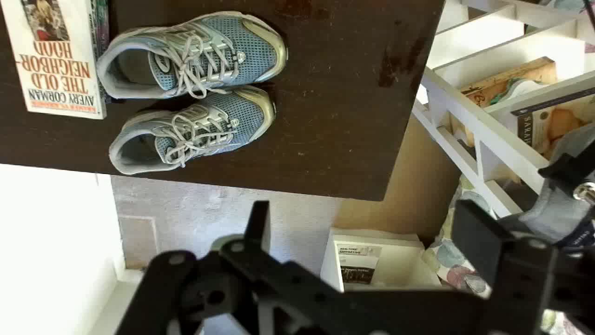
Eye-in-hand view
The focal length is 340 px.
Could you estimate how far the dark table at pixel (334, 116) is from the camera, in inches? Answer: Approx. 23.5in.
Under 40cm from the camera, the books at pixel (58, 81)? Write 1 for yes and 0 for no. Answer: 0
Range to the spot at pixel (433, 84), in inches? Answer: Approx. 30.4in.
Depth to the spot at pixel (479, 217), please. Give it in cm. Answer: Approx. 13.9cm.
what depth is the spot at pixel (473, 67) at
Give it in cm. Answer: Approx. 84.9cm.
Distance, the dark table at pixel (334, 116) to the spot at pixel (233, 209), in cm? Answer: Approx. 113.6cm.
